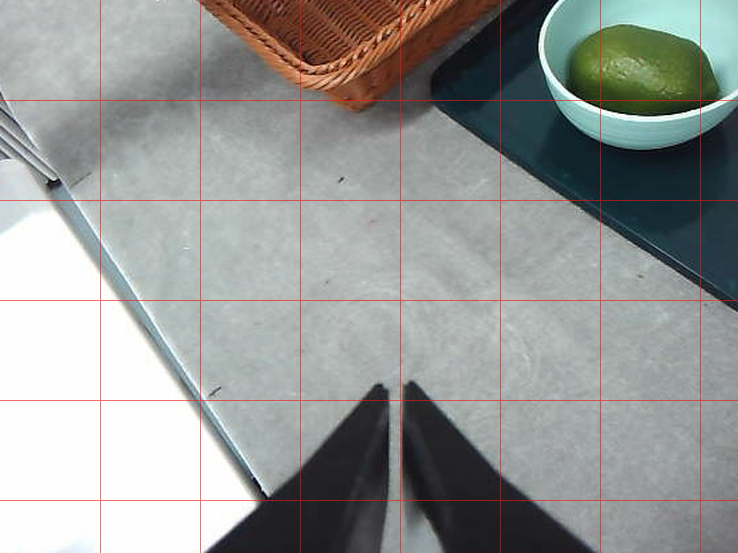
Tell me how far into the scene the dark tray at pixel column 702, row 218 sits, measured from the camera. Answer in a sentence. I'd say 32.7 centimetres.
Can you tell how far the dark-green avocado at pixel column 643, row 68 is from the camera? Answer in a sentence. The depth is 32.2 centimetres.
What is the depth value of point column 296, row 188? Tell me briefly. Roughly 41.8 centimetres.
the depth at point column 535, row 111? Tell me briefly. Close to 39.0 centimetres.
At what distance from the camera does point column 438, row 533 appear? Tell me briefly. 7.9 centimetres from the camera.
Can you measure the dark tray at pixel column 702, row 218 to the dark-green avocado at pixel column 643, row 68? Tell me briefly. Approximately 8.8 centimetres.
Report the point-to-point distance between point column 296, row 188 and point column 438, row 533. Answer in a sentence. I get 35.7 centimetres.
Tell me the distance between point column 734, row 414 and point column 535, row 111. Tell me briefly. Around 21.4 centimetres.
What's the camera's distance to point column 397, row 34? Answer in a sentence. I'd say 37.1 centimetres.
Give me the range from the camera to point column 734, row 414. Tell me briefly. 28.4 centimetres from the camera.
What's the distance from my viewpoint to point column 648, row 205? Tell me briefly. About 33.9 centimetres.
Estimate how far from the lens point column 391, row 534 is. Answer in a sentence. It's 30.2 centimetres away.
